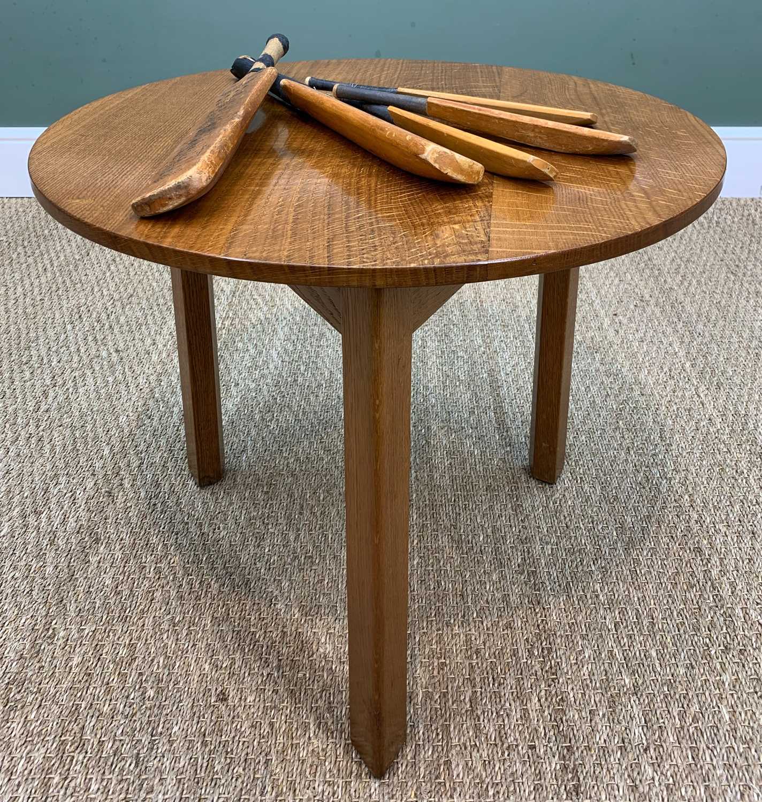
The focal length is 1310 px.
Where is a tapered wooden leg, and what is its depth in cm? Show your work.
Position in the image: (378, 517)
Edge pixels: (374, 293), (378, 774)
Span in pixels = sqrt((378 - 374)**2 + (774 - 293)**2) = 481 px
True span ~ 48.9 cm
Depth = focal length * true span / span in pixels = 1310 * 48.9 / 481 = 133.2 cm
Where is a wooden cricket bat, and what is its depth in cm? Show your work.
Position in the image: (212, 138)
Edge pixels: (149, 216), (287, 40)
Span in pixels = sqrt((287 - 149)**2 + (216 - 40)**2) = 224 px
True span ~ 23.0 cm
Depth = focal length * true span / span in pixels = 1310 * 23.0 / 224 = 134.5 cm
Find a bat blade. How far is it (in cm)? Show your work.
Position in the image: (385, 137)
Edge pixels: (280, 89), (478, 182)
Span in pixels = sqrt((478 - 280)**2 + (182 - 89)**2) = 219 px
True span ~ 22.6 cm
Depth = focal length * true span / span in pixels = 1310 * 22.6 / 219 = 135.2 cm
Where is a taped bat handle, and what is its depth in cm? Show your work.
Position in the image: (333, 83)
Edge pixels: (303, 82), (396, 90)
Span in pixels = sqrt((396 - 303)**2 + (90 - 82)**2) = 93 px
True span ~ 11.6 cm
Depth = focal length * true span / span in pixels = 1310 * 11.6 / 93 = 163.4 cm
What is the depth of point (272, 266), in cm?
116.9
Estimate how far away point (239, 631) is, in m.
1.589
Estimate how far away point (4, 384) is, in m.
2.117
